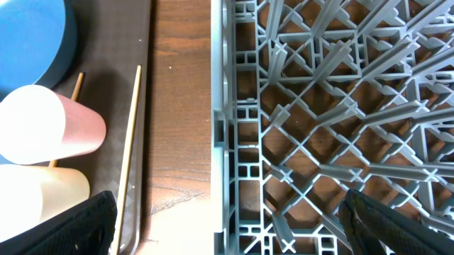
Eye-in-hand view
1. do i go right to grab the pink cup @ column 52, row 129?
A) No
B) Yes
A
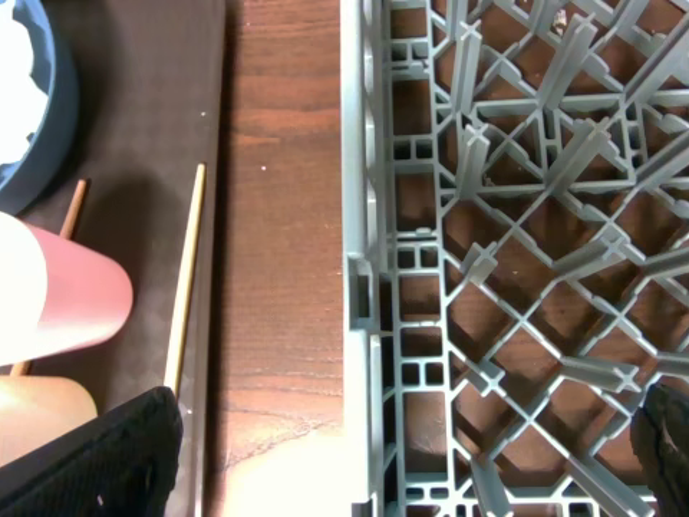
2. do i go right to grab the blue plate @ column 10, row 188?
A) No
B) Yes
A
